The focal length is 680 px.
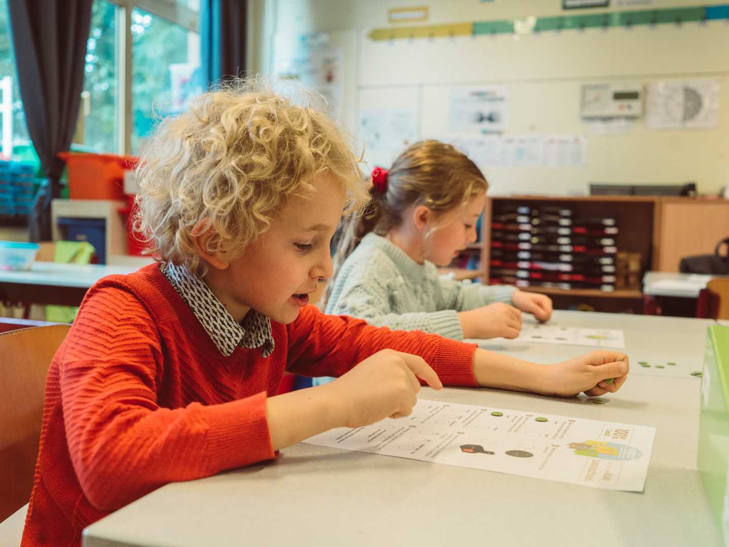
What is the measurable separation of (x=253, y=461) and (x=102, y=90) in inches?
175

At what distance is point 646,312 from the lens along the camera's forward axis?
3.00 m

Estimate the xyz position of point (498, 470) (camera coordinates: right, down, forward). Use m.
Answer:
(0.13, 0.18, 0.63)

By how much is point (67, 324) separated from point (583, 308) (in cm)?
367

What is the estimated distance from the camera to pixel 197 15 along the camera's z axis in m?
5.33

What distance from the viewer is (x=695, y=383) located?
3.47 ft

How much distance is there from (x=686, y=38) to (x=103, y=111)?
155 inches

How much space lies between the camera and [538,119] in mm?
4873

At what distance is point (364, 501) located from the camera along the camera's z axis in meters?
0.55

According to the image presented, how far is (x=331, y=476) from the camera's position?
61cm

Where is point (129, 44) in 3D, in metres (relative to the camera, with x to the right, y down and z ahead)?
(-1.61, -1.57, 4.63)

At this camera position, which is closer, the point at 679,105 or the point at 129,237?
the point at 129,237

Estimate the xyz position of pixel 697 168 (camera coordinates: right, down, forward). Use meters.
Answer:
(2.24, -0.71, 4.57)

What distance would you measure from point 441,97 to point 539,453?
4688mm

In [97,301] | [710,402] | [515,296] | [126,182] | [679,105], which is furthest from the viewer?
[679,105]

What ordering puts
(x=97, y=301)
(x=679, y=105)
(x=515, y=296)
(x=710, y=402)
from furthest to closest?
(x=679, y=105), (x=515, y=296), (x=97, y=301), (x=710, y=402)

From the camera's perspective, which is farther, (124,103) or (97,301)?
(124,103)

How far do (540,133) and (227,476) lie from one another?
4640mm

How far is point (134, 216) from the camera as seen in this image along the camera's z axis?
989 millimetres

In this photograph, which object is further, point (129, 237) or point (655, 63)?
point (655, 63)

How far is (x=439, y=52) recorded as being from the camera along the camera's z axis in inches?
201

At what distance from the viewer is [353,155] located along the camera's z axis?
92 cm

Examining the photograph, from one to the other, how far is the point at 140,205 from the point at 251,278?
21 centimetres
